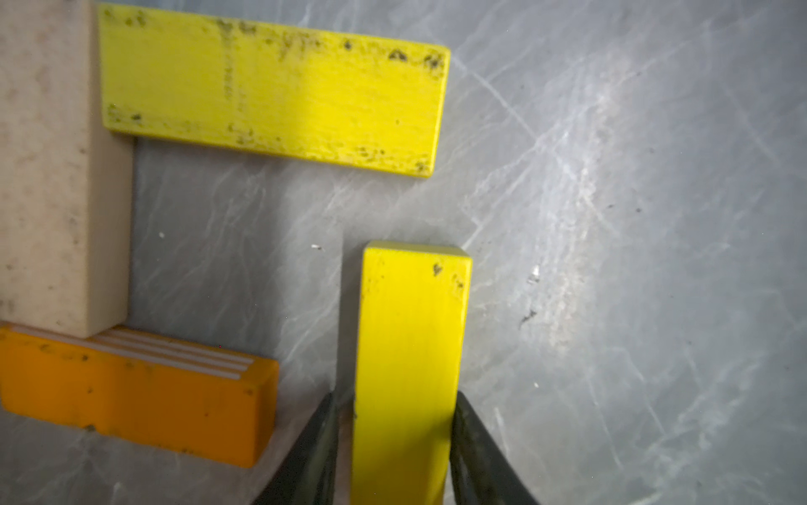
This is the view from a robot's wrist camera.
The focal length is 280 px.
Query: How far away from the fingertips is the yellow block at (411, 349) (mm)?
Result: 30 mm.
